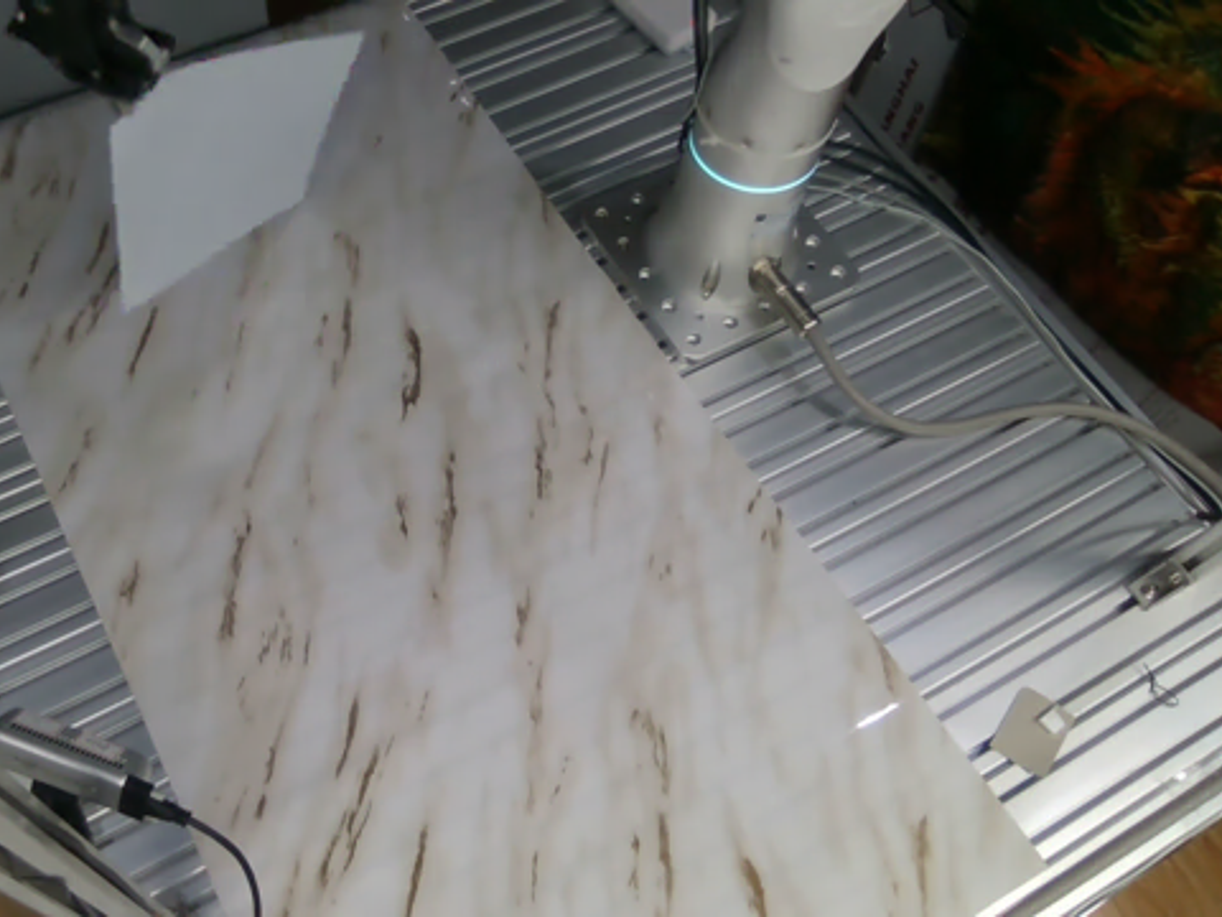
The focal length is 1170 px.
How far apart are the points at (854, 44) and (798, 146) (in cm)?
11.3
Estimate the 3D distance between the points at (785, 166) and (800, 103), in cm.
7.9
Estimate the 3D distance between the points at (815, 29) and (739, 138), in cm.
14.3
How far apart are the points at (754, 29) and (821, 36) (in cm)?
5.8
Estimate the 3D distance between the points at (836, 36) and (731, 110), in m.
0.119
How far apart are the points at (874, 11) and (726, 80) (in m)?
0.136
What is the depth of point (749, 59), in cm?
97.6
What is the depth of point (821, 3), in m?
0.886
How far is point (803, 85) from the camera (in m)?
0.972
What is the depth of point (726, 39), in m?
1.004
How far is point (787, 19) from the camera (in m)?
0.902
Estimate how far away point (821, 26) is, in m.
0.908
